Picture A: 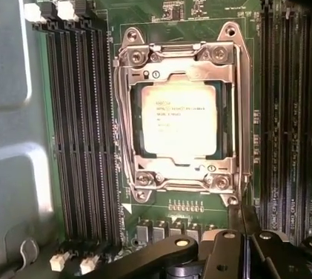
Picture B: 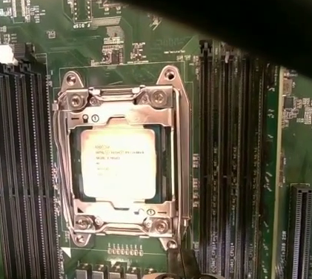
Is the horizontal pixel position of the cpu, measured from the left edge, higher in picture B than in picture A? no
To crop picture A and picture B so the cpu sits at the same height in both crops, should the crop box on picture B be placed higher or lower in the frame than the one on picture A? lower
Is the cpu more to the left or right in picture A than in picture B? right
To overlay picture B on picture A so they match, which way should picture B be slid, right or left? right
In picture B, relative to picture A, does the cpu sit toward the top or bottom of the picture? bottom
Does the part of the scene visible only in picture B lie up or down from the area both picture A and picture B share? up
